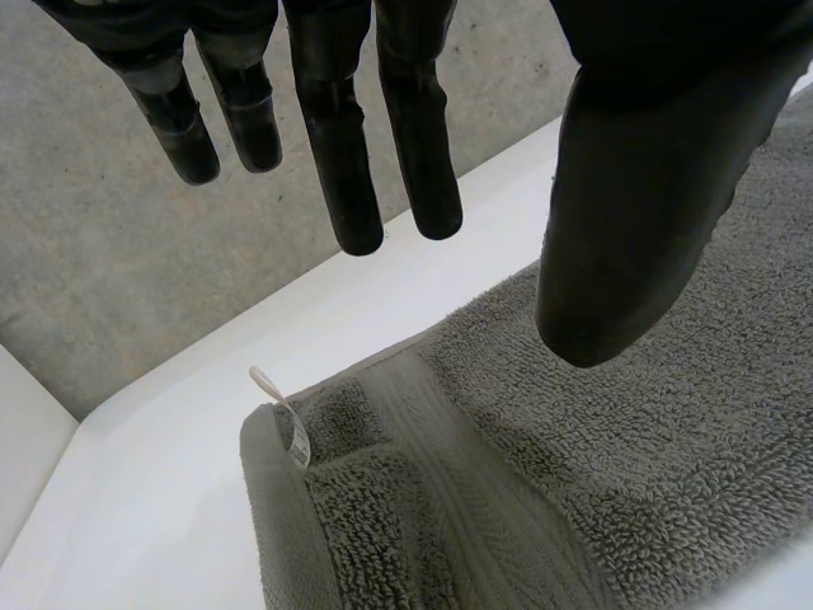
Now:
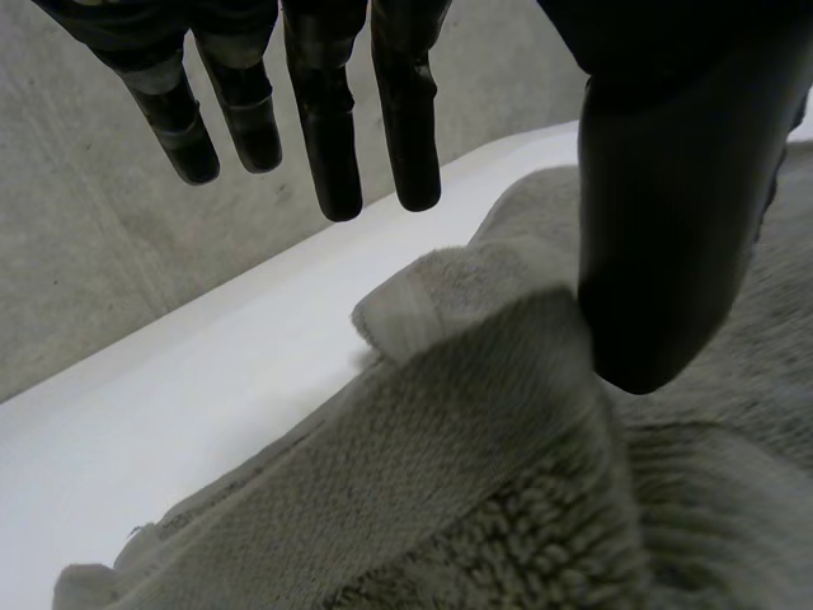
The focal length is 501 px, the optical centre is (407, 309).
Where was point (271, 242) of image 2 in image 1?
[529, 119]
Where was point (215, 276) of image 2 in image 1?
[482, 152]
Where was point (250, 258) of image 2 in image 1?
[511, 135]
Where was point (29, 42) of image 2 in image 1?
out of view
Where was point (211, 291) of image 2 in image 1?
[480, 166]
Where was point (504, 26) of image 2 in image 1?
out of view
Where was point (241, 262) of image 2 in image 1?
[504, 139]
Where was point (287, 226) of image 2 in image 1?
[543, 104]
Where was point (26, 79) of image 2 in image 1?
out of view
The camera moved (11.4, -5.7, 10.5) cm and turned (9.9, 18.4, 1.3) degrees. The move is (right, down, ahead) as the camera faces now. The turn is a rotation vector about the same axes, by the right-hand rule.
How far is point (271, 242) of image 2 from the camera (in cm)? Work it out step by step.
Match in image 1: (529, 119)
Lens distortion: small
Corrected for the turn = (529, 119) rotated by (-9.9, -18.4, -1.3) degrees = (360, 216)
Disparity in x = 360 − 271 = 89 px
Pixels from centre = 360 − 407 = -47 px
Depth = (focal length × move right − pixels from centre × move ahead) ÷ disparity = (501 × 11.4 − (-47) × 10.5) ÷ 89 = (5711.4 − (-493.5)) ÷ 89 = 6204.9 ÷ 89 = 69.7 cm
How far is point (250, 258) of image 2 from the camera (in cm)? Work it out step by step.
Match in image 1: (511, 135)
Lens distortion: small
Corrected for the turn = (511, 135) rotated by (-9.9, -18.4, -1.3) degrees = (344, 229)
Disparity in x = 344 − 250 = 94 px
Pixels from centre = 344 − 407 = -63 px
Depth = (focal length × move right − pixels from centre × move ahead) ÷ disparity = (501 × 11.4 − (-63) × 10.5) ÷ 94 = (5711.4 − (-661.5)) ÷ 94 = 6372.9 ÷ 94 = 67.8 cm
